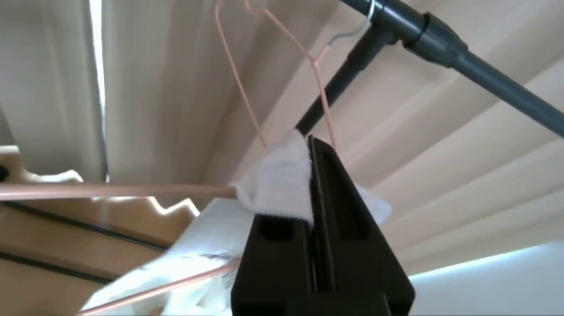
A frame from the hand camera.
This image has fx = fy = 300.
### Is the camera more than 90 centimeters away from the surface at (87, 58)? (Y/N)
N

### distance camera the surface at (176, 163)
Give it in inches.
40.0 inches

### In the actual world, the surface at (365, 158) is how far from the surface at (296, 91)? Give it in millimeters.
276 millimeters

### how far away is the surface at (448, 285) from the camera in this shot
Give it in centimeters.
105.8 centimeters

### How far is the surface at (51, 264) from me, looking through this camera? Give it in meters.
0.934 meters

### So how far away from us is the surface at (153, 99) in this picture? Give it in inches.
29.8 inches

